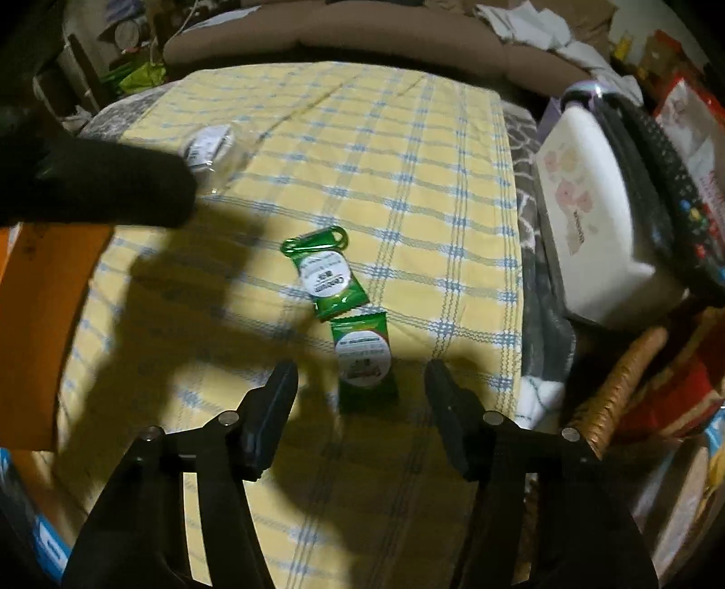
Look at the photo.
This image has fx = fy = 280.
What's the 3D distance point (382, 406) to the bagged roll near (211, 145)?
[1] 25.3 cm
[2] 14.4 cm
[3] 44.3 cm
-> [1] 25.3 cm
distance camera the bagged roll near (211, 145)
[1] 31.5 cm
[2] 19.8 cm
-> [2] 19.8 cm
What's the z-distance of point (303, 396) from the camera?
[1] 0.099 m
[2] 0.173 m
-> [2] 0.173 m
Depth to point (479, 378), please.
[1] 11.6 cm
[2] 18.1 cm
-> [2] 18.1 cm
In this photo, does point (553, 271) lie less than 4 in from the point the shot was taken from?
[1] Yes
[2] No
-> [2] No
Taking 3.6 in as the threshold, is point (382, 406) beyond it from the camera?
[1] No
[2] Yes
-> [2] Yes
